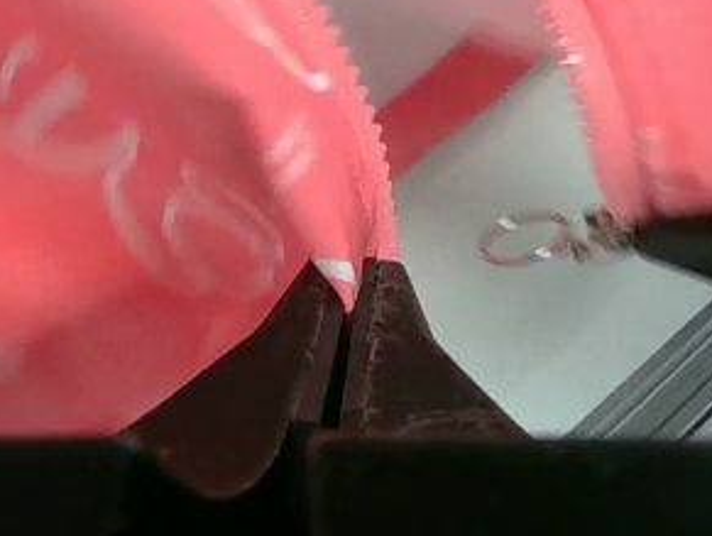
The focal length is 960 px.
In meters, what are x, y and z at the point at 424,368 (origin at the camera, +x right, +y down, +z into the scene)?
(0.007, 0.010, 0.099)

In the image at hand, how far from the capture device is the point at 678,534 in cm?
3.3

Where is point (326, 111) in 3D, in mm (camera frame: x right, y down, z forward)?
(-4, -24, 146)

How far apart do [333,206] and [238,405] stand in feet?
0.19

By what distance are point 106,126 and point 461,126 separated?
180 millimetres

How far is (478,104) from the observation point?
12.71 inches

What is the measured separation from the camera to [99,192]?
0.543 feet

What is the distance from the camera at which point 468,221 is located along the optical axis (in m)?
0.33

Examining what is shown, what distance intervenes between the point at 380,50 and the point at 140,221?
5.87 inches

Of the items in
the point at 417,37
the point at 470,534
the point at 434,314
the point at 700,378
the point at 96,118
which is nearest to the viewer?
the point at 470,534

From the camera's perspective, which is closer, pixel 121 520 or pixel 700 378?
pixel 121 520

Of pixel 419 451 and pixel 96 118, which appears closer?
pixel 419 451

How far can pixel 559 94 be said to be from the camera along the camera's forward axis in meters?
0.34

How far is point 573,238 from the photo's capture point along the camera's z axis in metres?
0.37

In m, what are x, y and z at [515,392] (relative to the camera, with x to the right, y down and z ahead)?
(0.060, 0.047, 0.368)

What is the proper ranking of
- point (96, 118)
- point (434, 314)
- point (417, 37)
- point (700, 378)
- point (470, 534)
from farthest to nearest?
point (700, 378) > point (434, 314) > point (417, 37) > point (96, 118) > point (470, 534)

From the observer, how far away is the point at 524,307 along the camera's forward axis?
36.0cm

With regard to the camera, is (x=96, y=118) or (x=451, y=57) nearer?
(x=96, y=118)

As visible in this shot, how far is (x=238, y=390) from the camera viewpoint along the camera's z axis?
0.10 m

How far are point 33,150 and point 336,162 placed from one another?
0.184 feet

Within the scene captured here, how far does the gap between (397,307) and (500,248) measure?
23.1 cm

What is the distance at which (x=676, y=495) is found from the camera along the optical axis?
34 millimetres

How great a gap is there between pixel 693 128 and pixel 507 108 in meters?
0.16
